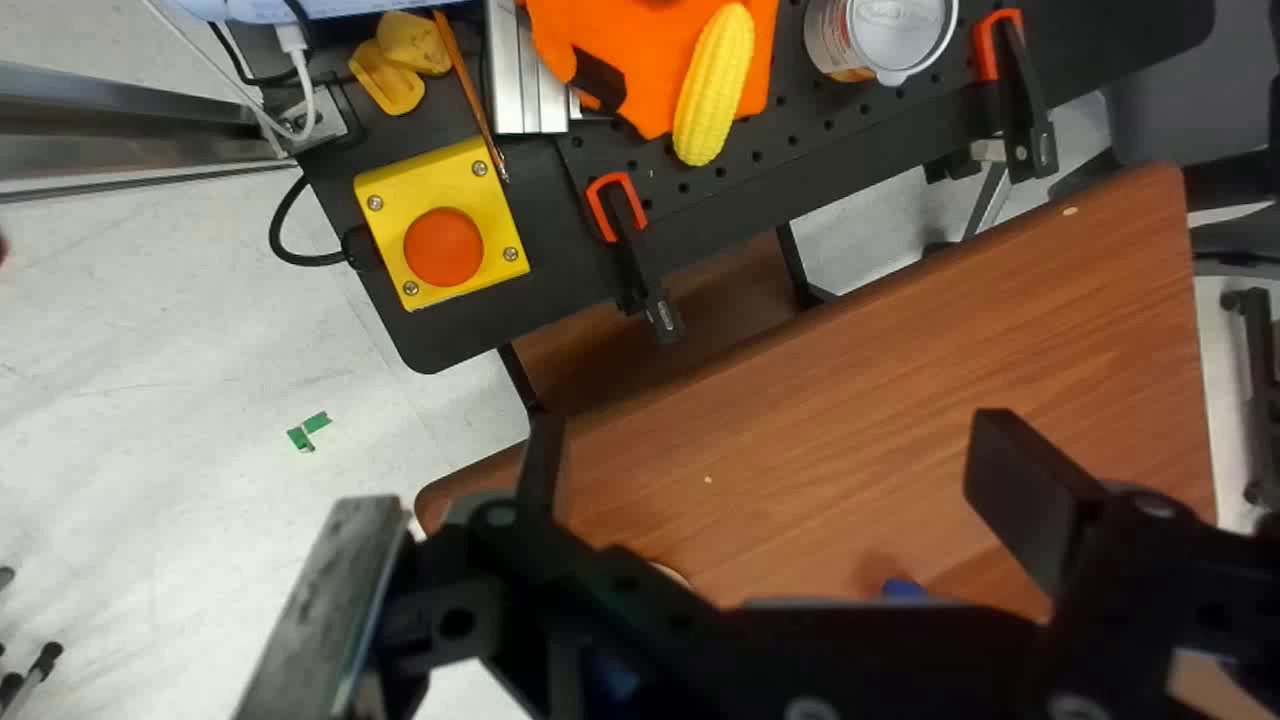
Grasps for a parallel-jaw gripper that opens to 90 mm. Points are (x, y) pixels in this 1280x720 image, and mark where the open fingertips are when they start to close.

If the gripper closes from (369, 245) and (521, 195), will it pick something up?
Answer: Yes

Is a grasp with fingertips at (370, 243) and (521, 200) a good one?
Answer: Yes

